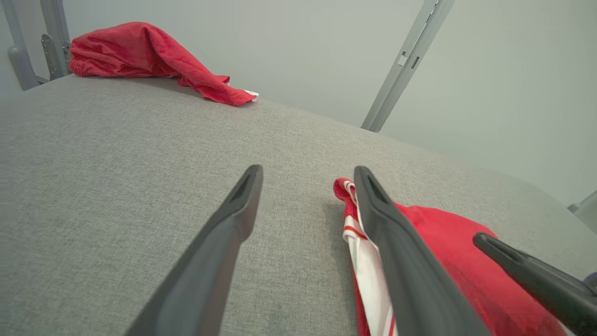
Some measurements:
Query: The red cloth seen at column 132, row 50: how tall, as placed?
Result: 76 mm
